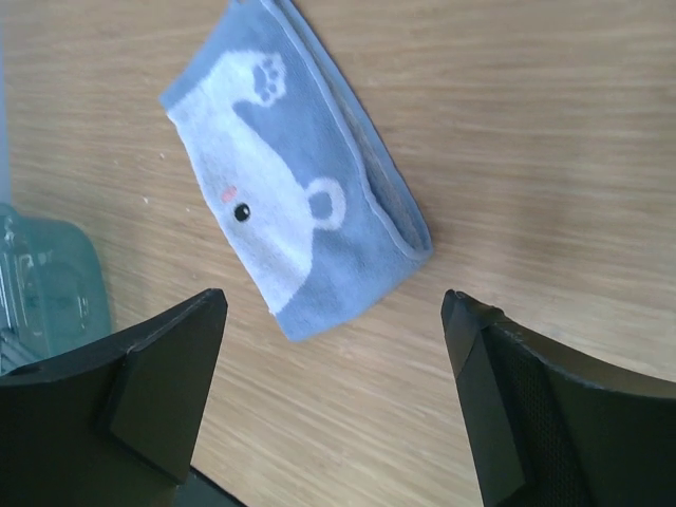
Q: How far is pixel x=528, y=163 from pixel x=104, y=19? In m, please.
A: 0.433 metres.
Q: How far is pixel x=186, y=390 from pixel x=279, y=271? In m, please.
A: 0.186 metres.
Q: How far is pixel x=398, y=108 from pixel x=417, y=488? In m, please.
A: 0.252 metres.
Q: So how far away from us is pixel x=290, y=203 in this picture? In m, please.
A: 0.291 metres.
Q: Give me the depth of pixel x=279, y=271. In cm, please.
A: 29.9 centimetres.
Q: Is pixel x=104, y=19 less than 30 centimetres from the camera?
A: No.
